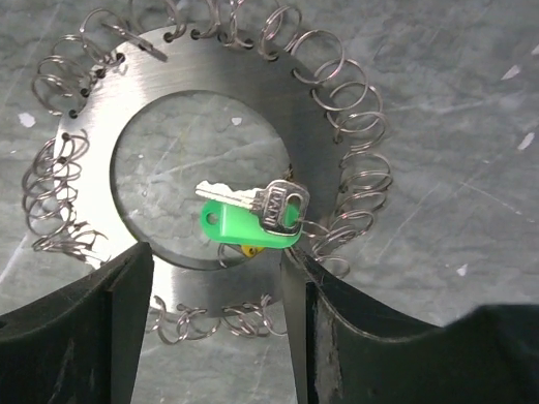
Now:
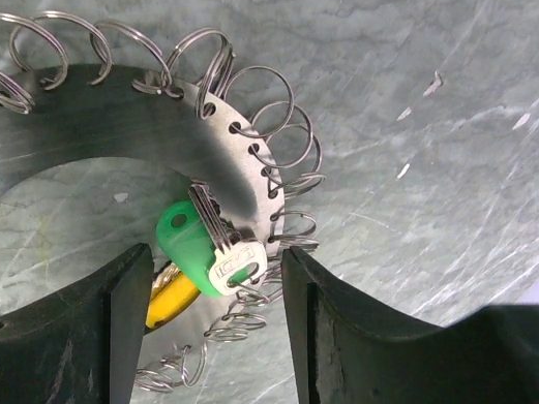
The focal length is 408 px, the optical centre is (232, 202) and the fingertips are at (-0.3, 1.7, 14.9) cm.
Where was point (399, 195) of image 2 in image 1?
[528, 173]
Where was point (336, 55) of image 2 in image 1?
[418, 10]
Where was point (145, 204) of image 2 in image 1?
[254, 130]
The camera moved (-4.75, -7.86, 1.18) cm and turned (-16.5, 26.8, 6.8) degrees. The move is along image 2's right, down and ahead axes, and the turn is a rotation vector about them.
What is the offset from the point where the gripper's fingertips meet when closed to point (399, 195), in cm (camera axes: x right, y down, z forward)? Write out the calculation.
Match in image 1: (528, 173)
Lens distortion: small
Corrected for the turn = (528, 173) rotated by (16.5, -26.8, -6.8) degrees = (296, 44)
Disparity in y = 44 - 195 = -151 px
Pixels from centre = 44 - 202 = -158 px
Depth = (focal length · move down - pixels from centre · move ahead) / disparity = (408 · (-7.86) - (-158) · 1.18) / (-151) = (-3206.88 - (-186.44)) / (-151) = -3020.44 / (-151) = 20.0 cm
Right of the camera = (x - centre x) · depth / focal length = (399 - 232) · 20.0 / 408 = 8.2 cm
Down from the camera = (y - centre y) · depth / focal length = (195 - 202) · 20.0 / 408 = -0.3 cm
Offset = (right, down, depth) - fingertips = (8.2, -0.3, 20.0) - (-0.3, 1.7, 14.9) = (8.5, -2.0, 5.1) cm
Between the fingers? no
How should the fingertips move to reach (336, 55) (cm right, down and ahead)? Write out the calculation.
Match in image 1: (418, 10)
Lens distortion: small
Corrected for the turn = (418, 10) rotated by (16.5, -26.8, -6.8) degrees = (197, -147)
Disparity in y = -147 - 55 = -202 px
Pixels from centre = -147 - 202 = -349 px
Depth = (focal length · move down - pixels from centre · move ahead) / disparity = (408 · (-7.86) - (-349) · 1.18) / (-202) = (-3206.88 - (-411.82)) / (-202) = -2795.06 / (-202) = 13.8 cm
Right of the camera = (x - centre x) · depth / focal length = (336 - 232) · 13.8 / 408 = 3.5 cm
Down from the camera = (y - centre y) · depth / focal length = (55 - 202) · 13.8 / 408 = -5.0 cm
Offset = (right, down, depth) - fingertips = (3.5, -5.0, 13.8) - (-0.3, 1.7, 14.9) = (3.8, -6.7, -1.1) cm
Between the fingers? no
